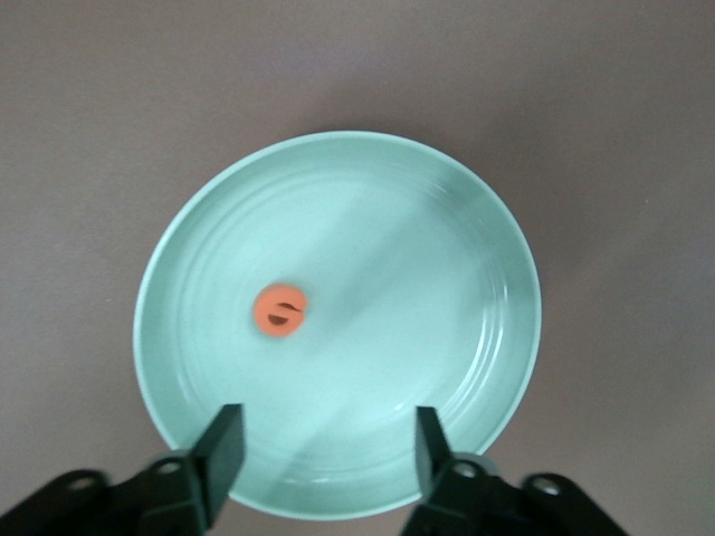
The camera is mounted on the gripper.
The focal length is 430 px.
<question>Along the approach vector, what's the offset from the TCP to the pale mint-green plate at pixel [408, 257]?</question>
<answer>6.7 cm in the pointing direction.</answer>
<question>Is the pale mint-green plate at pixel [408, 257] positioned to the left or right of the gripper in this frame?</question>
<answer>Pretty sure it's right.</answer>
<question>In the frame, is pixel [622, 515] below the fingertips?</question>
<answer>Yes.</answer>
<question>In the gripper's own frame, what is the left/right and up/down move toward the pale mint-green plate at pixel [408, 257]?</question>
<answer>It's 3.6 cm right and 5.9 cm up in the gripper's frame.</answer>
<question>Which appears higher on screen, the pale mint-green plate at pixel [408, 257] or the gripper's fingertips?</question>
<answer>In the picture, the pale mint-green plate at pixel [408, 257] appears higher than the gripper's fingertips.</answer>
